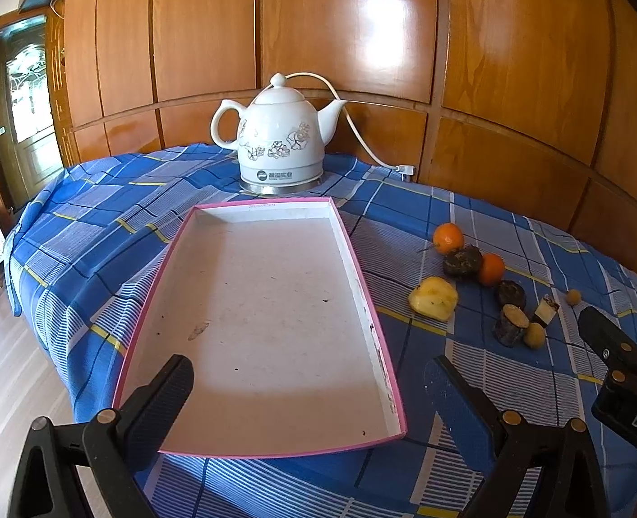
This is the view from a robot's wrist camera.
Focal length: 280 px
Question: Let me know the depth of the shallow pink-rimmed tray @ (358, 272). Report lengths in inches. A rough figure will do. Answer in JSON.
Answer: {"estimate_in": 9}

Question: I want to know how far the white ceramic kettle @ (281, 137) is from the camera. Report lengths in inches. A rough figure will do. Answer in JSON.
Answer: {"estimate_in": 15}

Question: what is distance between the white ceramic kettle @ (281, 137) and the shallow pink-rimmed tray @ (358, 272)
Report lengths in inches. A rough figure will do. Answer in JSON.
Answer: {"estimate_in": 10}

